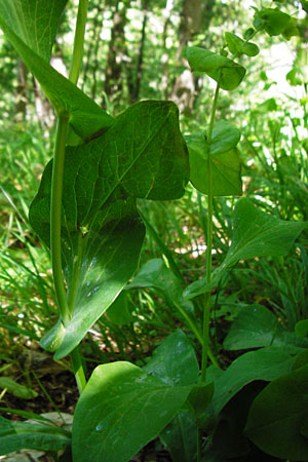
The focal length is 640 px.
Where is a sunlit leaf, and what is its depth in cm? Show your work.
Location: (216, 67)
Endpoints: (186, 51), (241, 80)
Size in the image = √((241 − 186)² + (80 − 51)²) = 62 px
Physical size ≈ 4.4 cm
Distance from the camera = focal length × physical size / size in the image = 640 × 4.4 / 62 = 45.4 cm
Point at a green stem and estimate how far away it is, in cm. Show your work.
Location: (207, 241)
Endpoints: (203, 381), (220, 79)
Size in the image = √((220 − 203)² + (381 − 79)²) = 302 px
Physical size ≈ 22.8 cm
Distance from the camera = focal length × physical size / size in the image = 640 × 22.8 / 302 = 48.3 cm
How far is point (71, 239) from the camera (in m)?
0.501
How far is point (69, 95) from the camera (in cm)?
42.5
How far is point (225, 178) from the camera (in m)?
0.530
